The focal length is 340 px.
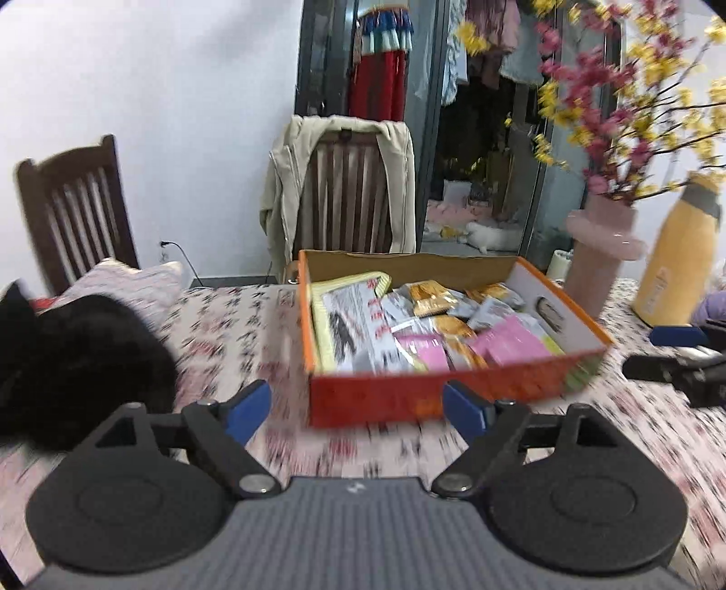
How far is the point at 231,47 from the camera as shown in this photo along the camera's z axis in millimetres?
1142

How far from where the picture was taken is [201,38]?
3.446ft

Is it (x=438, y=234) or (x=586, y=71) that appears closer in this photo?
(x=586, y=71)

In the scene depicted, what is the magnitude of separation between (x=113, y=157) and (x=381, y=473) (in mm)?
969

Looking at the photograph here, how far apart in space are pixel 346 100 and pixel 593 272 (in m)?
1.089

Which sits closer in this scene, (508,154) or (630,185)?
(630,185)

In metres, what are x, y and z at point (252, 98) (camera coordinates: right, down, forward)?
(-0.489, -0.939, 1.312)

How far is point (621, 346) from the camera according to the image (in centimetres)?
40.1

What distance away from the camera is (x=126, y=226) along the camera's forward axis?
78.0cm

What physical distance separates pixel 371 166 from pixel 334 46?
2.777 ft

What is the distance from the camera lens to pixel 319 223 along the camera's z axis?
1.162 m

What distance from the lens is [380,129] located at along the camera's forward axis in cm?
102.9

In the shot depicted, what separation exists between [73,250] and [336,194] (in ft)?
2.770

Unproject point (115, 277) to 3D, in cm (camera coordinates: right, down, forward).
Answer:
(-36.9, -3.6, 41.9)

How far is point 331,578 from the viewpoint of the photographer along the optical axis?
37mm

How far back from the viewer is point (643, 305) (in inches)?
18.49

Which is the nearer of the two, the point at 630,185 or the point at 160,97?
the point at 630,185
